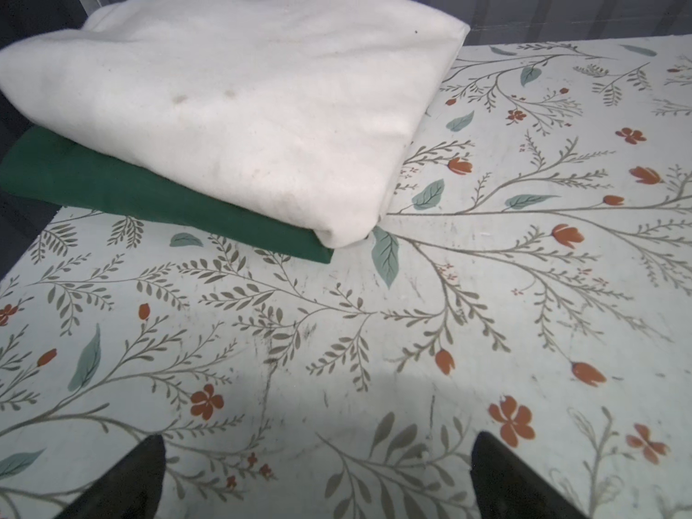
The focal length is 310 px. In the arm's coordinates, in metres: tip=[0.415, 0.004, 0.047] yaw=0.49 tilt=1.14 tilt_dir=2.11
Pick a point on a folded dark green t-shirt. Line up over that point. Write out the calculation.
Folded dark green t-shirt: at (142, 200)
Where the gripper would land: (323, 471)
Gap right in the picture ≈ -0.102 m
Gap up in the picture ≈ 0.129 m
Picture right, in the arm's axes = (cos(yaw), sin(yaw)) = (cos(0.49), sin(0.49)) = (0.882, 0.471)
Picture up, in the arm's axes = (-sin(yaw), cos(yaw)) = (-0.471, 0.882)
Move = gap right * picture right + gap up * picture up = -0.102 * (0.882, 0.471) + 0.129 * (-0.471, 0.882) = (-0.151, 0.066) m
Goal = tip + move = (0.415, 0.004) + (-0.151, 0.066) = (0.264, 0.070) m
Length of the move = sqrt((-0.151)^2 + 0.066^2) = 0.165 m
Lined up to begin with (within 0.02 m)? 0.165 >= 0.02, so no
